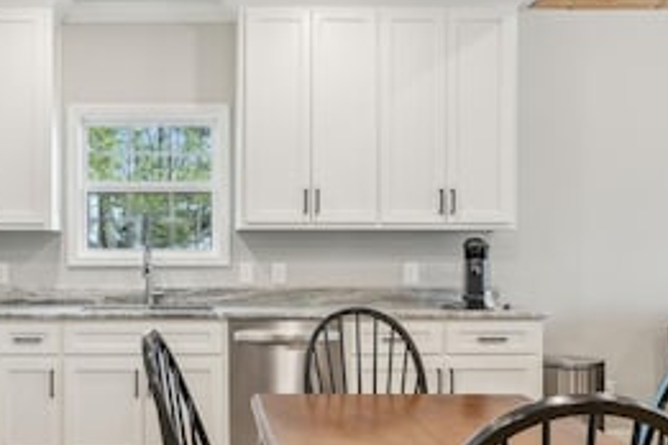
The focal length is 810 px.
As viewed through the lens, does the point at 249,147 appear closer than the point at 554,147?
Yes

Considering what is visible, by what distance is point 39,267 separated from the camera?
173 inches

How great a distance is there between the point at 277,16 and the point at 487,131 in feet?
4.10

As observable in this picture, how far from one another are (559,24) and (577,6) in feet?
0.46

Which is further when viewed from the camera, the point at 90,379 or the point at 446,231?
the point at 446,231

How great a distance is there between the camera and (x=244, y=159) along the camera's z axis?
4.23m

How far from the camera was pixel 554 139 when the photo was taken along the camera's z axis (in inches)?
199

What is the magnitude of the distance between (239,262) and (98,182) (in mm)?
929

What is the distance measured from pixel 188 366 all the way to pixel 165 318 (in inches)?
10.4

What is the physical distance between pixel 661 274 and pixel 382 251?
1705mm

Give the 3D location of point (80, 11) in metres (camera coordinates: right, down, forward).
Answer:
(-1.44, -1.20, 4.43)

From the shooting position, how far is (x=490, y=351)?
4.11 meters

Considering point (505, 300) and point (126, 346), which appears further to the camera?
point (505, 300)

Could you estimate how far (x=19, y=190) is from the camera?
13.2ft

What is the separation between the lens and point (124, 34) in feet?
14.8

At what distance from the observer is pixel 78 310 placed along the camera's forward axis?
12.6ft

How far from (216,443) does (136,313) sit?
760 mm

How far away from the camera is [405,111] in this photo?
4.35 m

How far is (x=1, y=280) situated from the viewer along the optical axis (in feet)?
14.2

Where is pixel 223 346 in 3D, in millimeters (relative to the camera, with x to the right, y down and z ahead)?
(-547, 601, 3893)

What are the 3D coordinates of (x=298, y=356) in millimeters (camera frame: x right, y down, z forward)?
(-190, 645, 3917)
